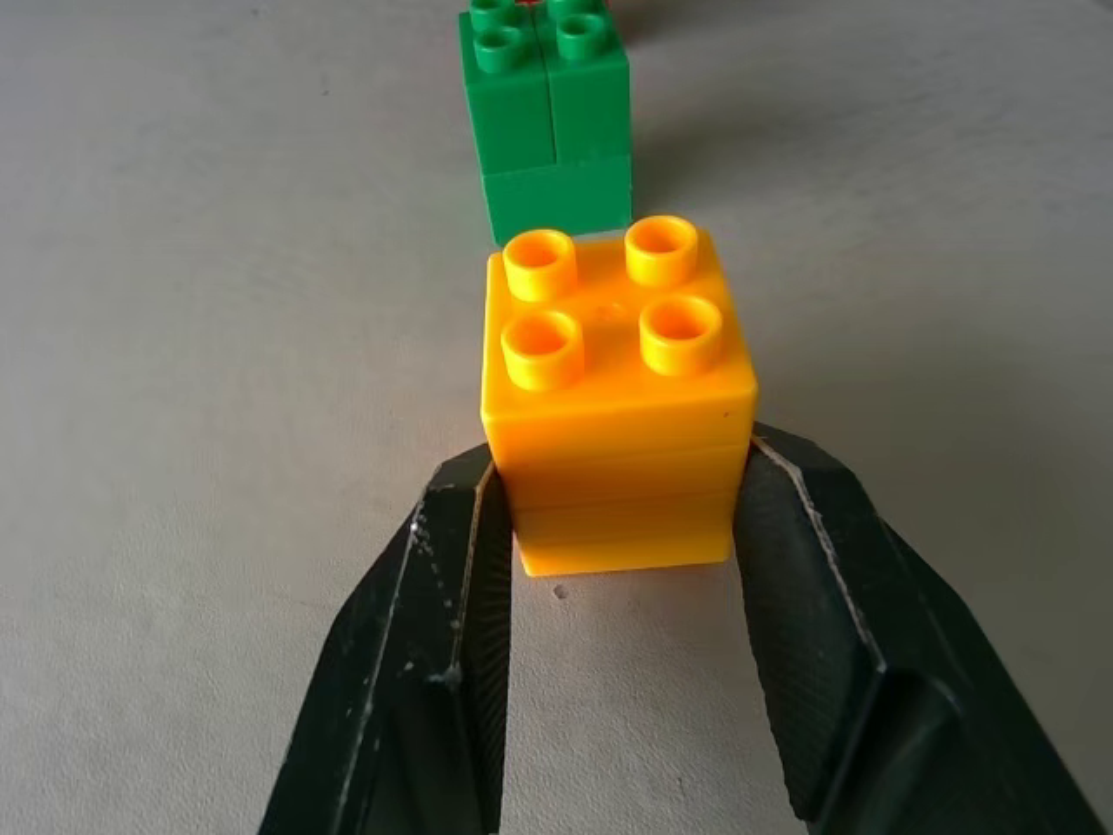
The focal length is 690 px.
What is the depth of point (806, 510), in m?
0.07
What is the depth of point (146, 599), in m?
0.11
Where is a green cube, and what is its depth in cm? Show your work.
Pixel: (499, 51)
Edge pixels: (464, 89), (547, 78)
Size in the image = √((547 − 464)² + (89 − 78)²) = 84 px
Actual size ≈ 1.6 cm
Depth = focal length × actual size / size in the image = 690 × 1.6 / 84 = 13.1 cm
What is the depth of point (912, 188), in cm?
15.3
